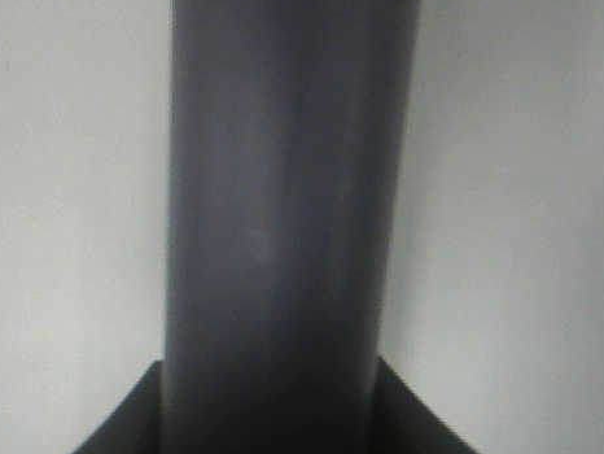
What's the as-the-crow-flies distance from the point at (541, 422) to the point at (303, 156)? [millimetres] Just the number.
188
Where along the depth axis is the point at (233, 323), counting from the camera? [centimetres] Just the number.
8.3
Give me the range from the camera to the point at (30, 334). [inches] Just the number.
8.4
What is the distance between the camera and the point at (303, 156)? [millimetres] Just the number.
80
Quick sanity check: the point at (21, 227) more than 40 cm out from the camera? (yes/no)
No.
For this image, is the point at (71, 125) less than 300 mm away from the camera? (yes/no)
Yes.
